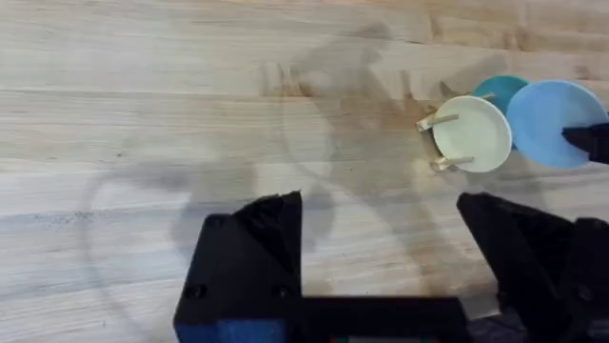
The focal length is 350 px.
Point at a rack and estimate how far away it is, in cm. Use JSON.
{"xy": [438, 143], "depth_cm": 53.9}
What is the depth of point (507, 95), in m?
0.495
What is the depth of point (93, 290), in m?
0.401
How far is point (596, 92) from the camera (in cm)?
66.9
